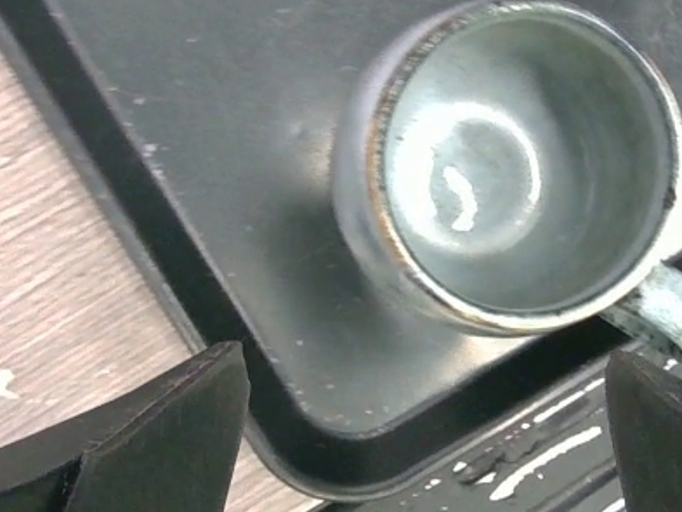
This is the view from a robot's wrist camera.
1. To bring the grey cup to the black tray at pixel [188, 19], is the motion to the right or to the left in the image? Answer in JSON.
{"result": "left"}
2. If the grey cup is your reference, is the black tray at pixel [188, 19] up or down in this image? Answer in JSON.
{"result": "up"}
